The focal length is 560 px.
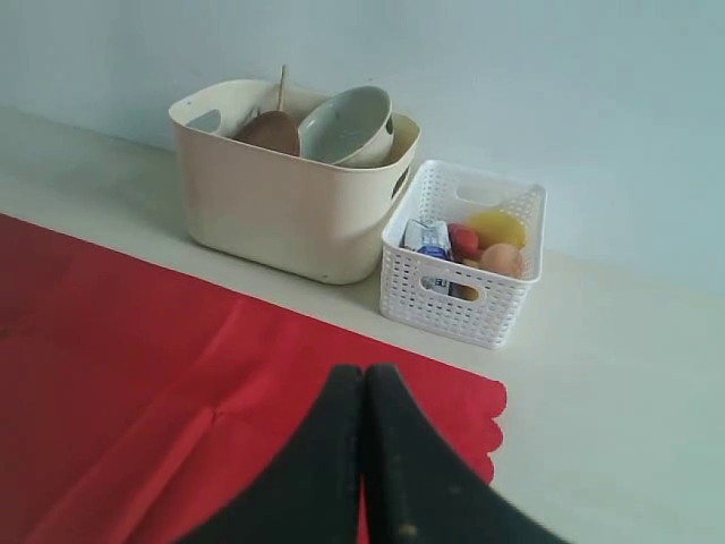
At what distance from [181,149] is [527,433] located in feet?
1.35

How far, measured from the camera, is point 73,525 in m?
0.35

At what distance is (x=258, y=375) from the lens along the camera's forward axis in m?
0.47

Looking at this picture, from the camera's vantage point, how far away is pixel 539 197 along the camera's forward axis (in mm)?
640

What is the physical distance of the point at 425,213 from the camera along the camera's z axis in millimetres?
700

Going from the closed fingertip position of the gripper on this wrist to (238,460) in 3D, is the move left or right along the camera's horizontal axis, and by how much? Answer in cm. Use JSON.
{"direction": "left", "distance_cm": 8.9}

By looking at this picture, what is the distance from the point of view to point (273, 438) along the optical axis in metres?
0.42

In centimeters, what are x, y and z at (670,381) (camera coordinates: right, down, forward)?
(29.1, 12.3, 52.9)

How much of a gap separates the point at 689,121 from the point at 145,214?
603 mm

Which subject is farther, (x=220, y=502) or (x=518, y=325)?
(x=518, y=325)

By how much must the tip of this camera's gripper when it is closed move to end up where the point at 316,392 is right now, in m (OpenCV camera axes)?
(-0.037, 0.084, 0.342)

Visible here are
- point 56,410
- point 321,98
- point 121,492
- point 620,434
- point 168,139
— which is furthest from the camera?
point 168,139

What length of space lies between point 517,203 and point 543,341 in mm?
182

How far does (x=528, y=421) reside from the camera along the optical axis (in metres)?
0.47

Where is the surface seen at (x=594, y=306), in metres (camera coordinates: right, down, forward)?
(0.256, 0.061, 0.615)

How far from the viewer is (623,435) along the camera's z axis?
46.7cm

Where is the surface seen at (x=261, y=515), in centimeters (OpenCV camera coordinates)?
(-1.2, 3.1, 6.6)

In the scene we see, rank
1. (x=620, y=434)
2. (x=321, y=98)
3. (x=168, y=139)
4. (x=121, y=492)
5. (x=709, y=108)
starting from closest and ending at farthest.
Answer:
(x=121, y=492) < (x=620, y=434) < (x=709, y=108) < (x=321, y=98) < (x=168, y=139)

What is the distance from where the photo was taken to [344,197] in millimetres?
516

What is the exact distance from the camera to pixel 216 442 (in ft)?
1.35

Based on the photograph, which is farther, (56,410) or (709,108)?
(709,108)

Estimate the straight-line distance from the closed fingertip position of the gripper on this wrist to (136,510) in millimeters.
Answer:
313

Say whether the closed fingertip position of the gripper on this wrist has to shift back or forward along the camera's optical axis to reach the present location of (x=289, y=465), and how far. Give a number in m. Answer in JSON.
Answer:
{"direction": "back", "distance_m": 0.042}

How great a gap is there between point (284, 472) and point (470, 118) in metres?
0.61

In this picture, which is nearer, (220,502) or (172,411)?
(220,502)

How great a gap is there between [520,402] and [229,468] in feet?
0.81

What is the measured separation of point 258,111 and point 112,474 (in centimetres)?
44.1
